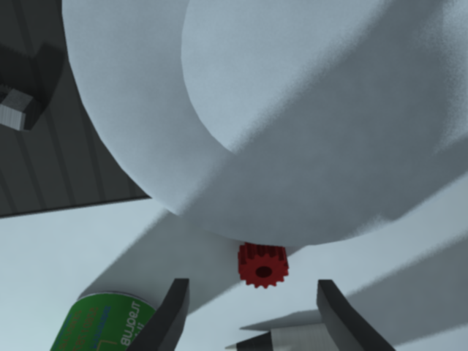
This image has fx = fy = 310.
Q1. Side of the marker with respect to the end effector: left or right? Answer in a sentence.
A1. In this image, the marker sits on the gripper's right.

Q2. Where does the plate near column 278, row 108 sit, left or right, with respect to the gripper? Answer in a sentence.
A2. Relative to the end effector, the plate falls on the right.

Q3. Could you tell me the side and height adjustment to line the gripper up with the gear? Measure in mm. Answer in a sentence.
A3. Pointing the fingers straight at the gear calls for a shift of 6 millimeters to the right and 7 millimeters up.

